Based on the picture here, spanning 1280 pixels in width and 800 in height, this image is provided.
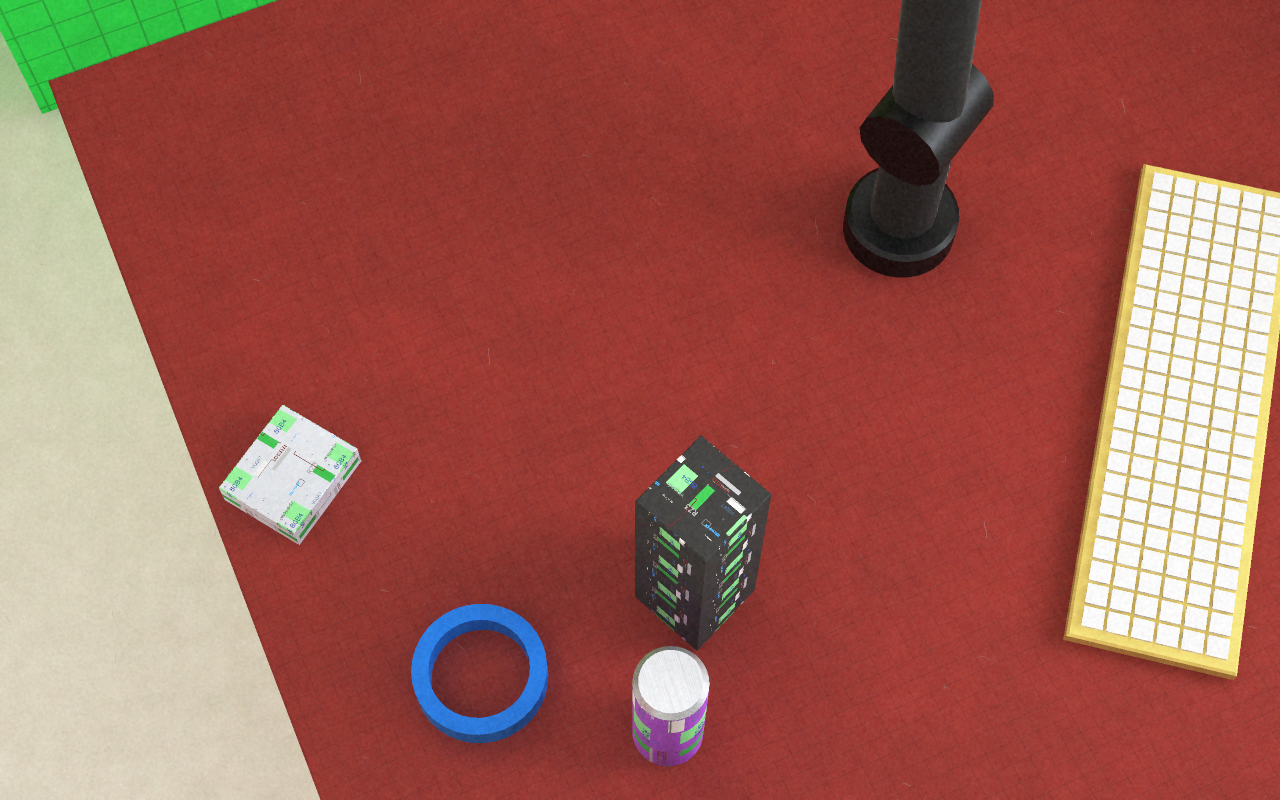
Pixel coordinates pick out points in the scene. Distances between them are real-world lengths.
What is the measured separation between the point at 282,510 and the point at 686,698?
0.373 metres

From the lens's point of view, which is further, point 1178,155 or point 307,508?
point 1178,155

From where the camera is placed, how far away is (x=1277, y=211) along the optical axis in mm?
1604

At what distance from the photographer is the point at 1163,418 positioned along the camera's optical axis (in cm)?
152.6

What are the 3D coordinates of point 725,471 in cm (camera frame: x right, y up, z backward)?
(5.9, -4.9, -130.5)

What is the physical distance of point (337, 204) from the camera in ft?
5.327

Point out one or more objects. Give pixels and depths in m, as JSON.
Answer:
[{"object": "box", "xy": [699, 541], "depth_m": 1.283}, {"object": "can", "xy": [669, 705], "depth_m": 1.302}]

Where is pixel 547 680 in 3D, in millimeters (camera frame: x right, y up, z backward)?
(-70, -212, -1441)

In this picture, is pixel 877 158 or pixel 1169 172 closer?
pixel 877 158

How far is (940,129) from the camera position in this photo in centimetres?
141.8

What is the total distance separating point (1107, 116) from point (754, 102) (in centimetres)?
30.8

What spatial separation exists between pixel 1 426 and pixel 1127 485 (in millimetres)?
1483

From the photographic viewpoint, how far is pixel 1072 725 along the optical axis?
4.706 feet

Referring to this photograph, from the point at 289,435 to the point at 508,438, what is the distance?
17.3 cm

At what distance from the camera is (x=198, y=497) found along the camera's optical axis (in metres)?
2.353

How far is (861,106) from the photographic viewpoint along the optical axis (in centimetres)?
166.8

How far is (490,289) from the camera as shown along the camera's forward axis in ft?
5.215

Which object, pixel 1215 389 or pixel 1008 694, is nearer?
pixel 1008 694
